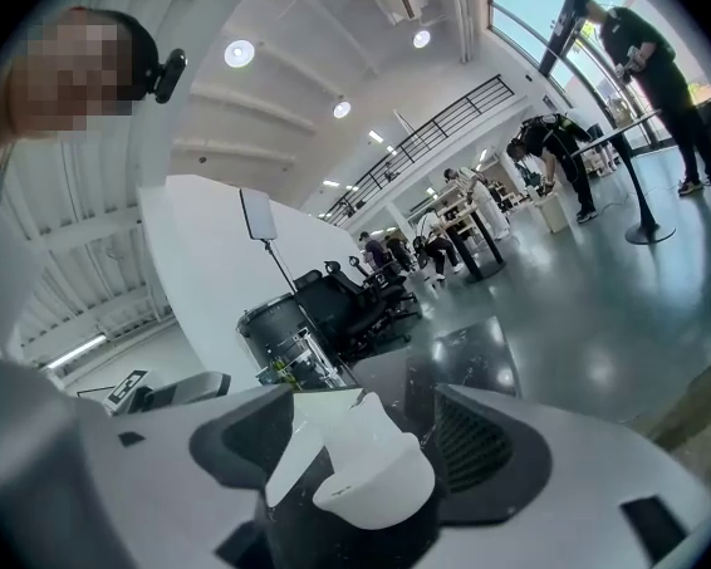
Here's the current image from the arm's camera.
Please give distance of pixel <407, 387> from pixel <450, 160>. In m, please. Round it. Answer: 6.65 m.
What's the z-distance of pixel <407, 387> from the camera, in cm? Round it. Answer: 31 cm.
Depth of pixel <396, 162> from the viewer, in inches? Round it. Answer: 219 in.
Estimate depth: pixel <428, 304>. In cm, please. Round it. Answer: 235 cm.
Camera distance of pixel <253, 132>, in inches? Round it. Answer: 177 in.
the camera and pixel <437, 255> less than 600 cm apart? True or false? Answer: True.
